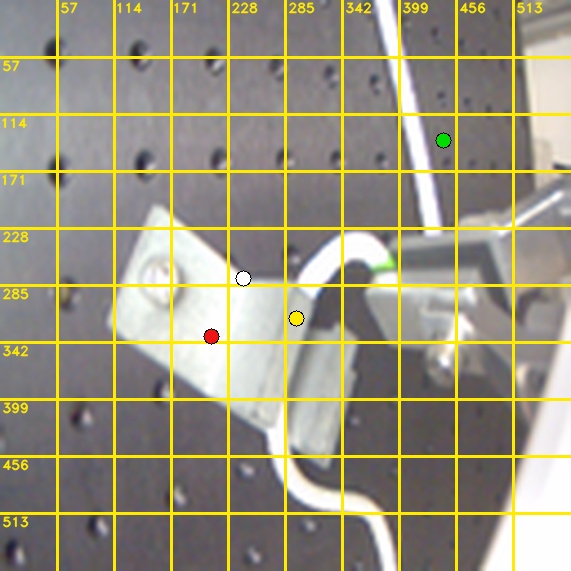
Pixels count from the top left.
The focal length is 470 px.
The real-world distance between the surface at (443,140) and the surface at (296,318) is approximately 12.9 centimetres.
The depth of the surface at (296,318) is 12.3 centimetres.
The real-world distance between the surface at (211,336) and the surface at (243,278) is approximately 1.7 centimetres.
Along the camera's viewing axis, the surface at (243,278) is 14.2 centimetres out.
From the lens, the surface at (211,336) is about 13.6 centimetres away.
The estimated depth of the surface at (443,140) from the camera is 21.1 centimetres.
